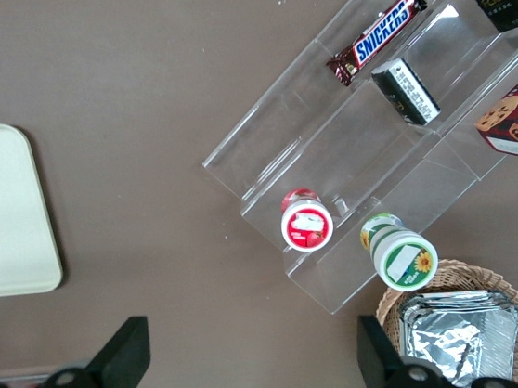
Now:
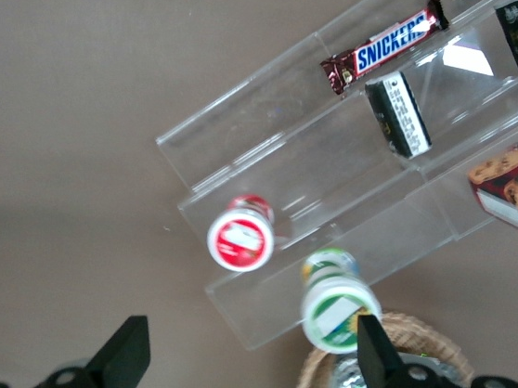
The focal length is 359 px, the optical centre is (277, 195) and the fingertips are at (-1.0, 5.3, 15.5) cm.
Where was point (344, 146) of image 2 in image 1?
[366, 128]
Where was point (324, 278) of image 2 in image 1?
[384, 236]
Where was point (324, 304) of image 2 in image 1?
[392, 255]
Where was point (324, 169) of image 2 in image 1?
[353, 151]
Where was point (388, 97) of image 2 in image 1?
[396, 81]
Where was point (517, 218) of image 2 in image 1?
out of view
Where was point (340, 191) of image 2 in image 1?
[371, 167]
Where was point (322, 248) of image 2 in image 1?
[368, 216]
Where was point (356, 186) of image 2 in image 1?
[384, 159]
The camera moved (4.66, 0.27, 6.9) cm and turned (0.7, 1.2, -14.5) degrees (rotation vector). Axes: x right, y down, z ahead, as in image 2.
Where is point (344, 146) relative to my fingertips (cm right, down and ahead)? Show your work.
In image 1: (366, 128)
Lens distortion: small
With the camera's turn undone = (366, 128) rotated by (-0.7, -1.2, 14.5) degrees = (371, 156)
Parallax in x = 371 − 344 = 27 px
Pixels from centre = 371 − 277 = 94 px
Depth = (focal length × move right − pixels from centre × move ahead) / parallax = (359 × 4.66 − 94 × 6.9) / 27 = (1672.94 − 648.6) / 27 = 1024.34 / 27 = 37.9 cm
Right of the camera = (x − centre x) × depth / focal length = (344 − 277) × 37.9 / 359 = 7.1 cm
Down from the camera = (y − centre y) × depth / focal length = (146 − 195) × 37.9 / 359 = -5.2 cm
From the fingertips = (right, down, depth) − fingertips = (7.1, -5.2, 37.9) − (-1.0, 5.3, 15.5) = (8.1, -10.5, 22.4) cm
Between the fingers? no
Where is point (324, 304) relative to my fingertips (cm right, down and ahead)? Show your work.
In image 1: (392, 255)
Lens distortion: small
With the camera's turn undone = (392, 255) rotated by (-0.7, -1.2, 14.5) degrees = (365, 285)
Parallax in x = 365 − 324 = 41 px
Pixels from centre = 365 − 277 = 88 px
Depth = (focal length × move right − pixels from centre × move ahead) / parallax = (359 × 4.66 − 88 × 6.9) / 41 = (1672.94 − 607.2) / 41 = 1065.74 / 41 = 26.0 cm
Right of the camera = (x − centre x) × depth / focal length = (324 − 277) × 26.0 / 359 = 3.4 cm
Down from the camera = (y − centre y) × depth / focal length = (304 − 195) × 26.0 / 359 = 7.9 cm
From the fingertips = (right, down, depth) − fingertips = (3.4, 7.9, 26.0) − (-1.0, 5.3, 15.5) = (4.4, 2.6, 10.5) cm
Between the fingers? no
